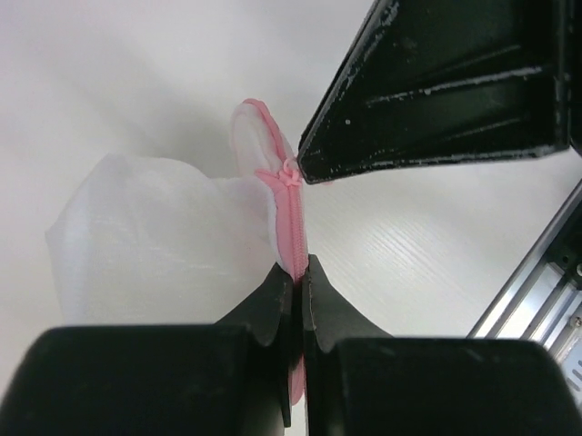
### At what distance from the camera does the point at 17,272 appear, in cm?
29.1 cm

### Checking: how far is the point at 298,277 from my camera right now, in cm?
11.4 cm

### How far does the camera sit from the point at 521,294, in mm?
353 mm

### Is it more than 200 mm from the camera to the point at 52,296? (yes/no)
Yes

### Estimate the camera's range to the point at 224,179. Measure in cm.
32.0 cm

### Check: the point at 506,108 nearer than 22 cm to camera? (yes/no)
Yes

